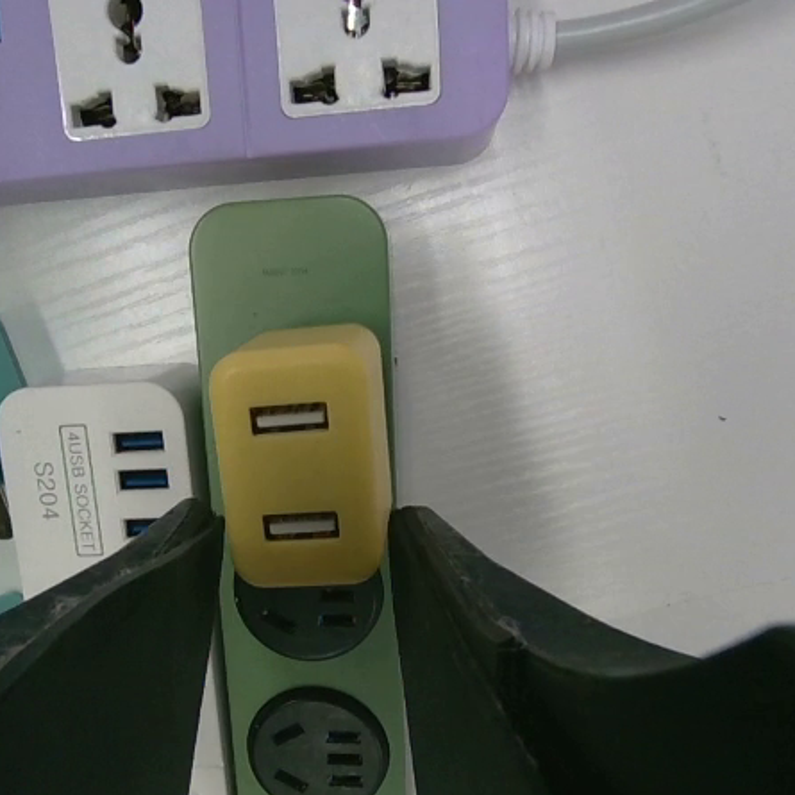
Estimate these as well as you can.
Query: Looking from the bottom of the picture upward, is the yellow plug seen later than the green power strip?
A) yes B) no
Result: B
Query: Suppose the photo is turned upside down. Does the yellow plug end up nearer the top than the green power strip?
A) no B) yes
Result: B
